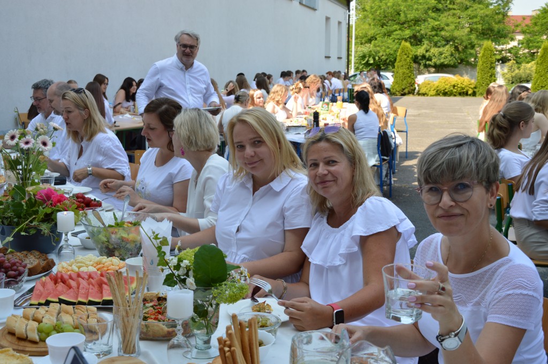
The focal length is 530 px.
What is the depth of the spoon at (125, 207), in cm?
302.1
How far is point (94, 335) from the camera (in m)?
1.611
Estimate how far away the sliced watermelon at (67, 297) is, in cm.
198.6
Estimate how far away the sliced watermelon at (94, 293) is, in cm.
201.4
